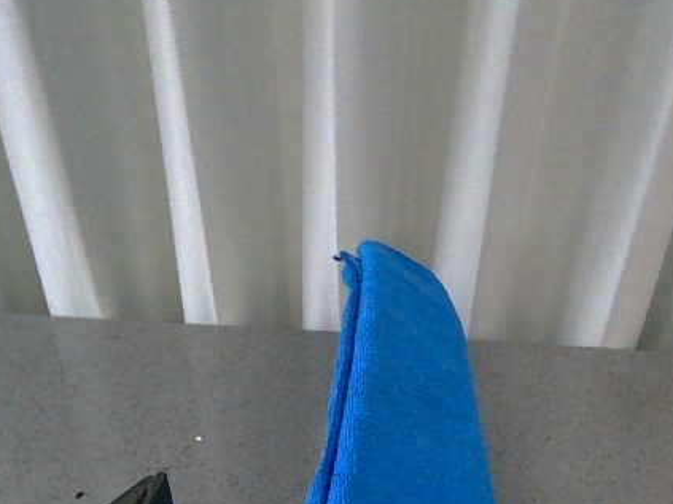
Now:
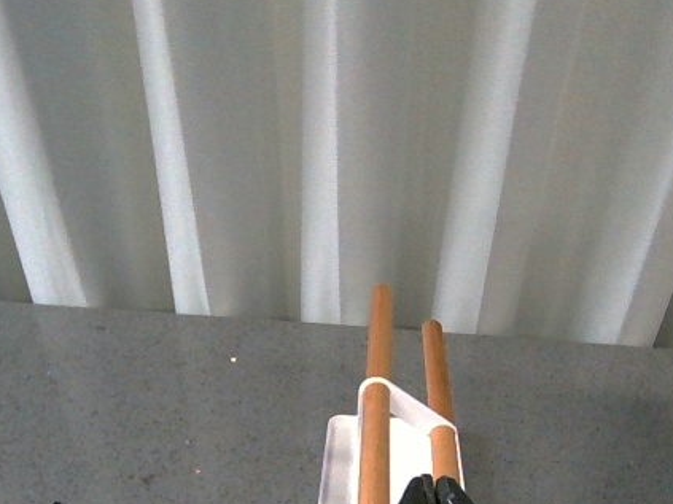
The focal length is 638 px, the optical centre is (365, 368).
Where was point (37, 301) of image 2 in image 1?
[55, 313]
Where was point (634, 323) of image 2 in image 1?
[616, 326]
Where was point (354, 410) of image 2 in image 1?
hidden
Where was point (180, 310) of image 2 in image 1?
[189, 320]
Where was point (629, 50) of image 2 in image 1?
[602, 73]
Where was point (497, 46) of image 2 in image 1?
[480, 72]
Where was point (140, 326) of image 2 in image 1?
[152, 335]
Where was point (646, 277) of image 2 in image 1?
[626, 282]
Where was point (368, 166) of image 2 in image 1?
[364, 182]
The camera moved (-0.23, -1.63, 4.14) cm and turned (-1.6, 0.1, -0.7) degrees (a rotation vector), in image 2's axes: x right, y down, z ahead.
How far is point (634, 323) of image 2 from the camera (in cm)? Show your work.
Match in image 1: (616, 326)
Lens distortion: small
Without the rotation = (616, 326) rotated by (1.6, -0.1, 0.7) degrees = (616, 311)
Shift in x = 616 − 634 = -18 px
Pixels from centre = 616 − 365 = 251 px
Depth = (focal length × move right − pixels from centre × move ahead) ÷ shift = (638 × (-0.23) − 251 × 4.14) ÷ (-18) = (-146.74 − 1039.14) ÷ (-18) = -1185.88 ÷ (-18) = 65.9 cm
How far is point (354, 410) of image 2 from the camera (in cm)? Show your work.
Match in image 1: hidden, so can't triangulate
Depth by eye ≈ 56.2 cm
